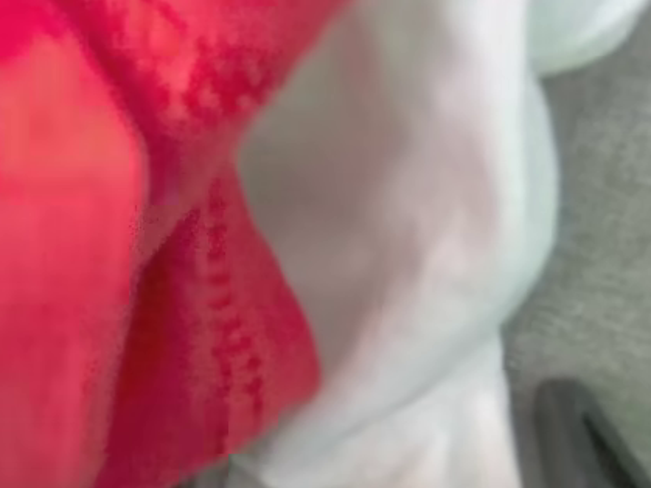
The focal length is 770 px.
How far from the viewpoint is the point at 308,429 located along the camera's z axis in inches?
3.47

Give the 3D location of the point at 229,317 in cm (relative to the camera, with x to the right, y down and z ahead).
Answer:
(-1.0, 0.8, 7.8)

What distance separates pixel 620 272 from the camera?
0.293ft

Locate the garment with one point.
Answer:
(393, 275)

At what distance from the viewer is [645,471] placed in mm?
79

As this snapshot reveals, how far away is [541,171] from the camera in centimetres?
7.9

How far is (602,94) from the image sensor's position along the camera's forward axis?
0.307 feet

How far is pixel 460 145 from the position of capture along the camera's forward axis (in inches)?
3.14

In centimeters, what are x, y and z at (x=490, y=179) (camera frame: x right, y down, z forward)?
(1.7, -0.7, 7.8)

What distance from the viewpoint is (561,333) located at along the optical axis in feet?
0.29

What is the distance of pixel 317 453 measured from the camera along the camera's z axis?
0.296ft
